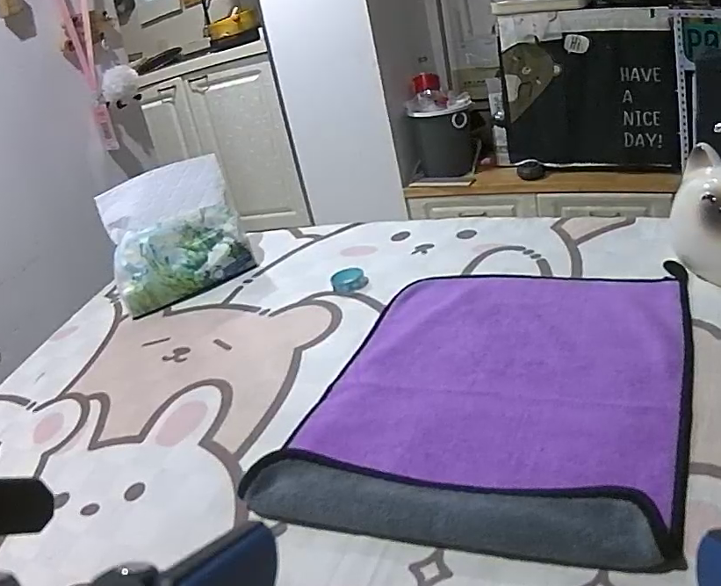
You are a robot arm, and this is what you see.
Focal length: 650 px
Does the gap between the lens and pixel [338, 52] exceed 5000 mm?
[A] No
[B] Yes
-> A
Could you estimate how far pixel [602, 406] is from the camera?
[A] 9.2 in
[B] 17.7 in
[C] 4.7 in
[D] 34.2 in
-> B
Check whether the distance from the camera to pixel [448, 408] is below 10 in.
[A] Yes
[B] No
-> B
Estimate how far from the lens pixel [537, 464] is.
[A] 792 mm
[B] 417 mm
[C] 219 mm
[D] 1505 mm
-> B
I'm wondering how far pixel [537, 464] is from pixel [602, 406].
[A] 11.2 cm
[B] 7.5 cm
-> B
